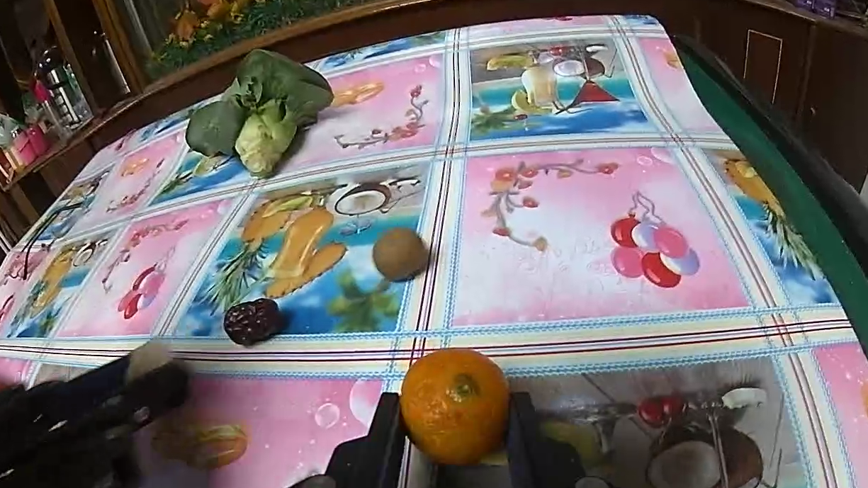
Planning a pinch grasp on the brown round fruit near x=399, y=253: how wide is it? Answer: approx. 2.3cm
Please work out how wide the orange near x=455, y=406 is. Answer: approx. 2.8cm
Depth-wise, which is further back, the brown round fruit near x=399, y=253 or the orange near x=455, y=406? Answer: the brown round fruit
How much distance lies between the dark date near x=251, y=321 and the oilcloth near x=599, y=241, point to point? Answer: approx. 15.1cm
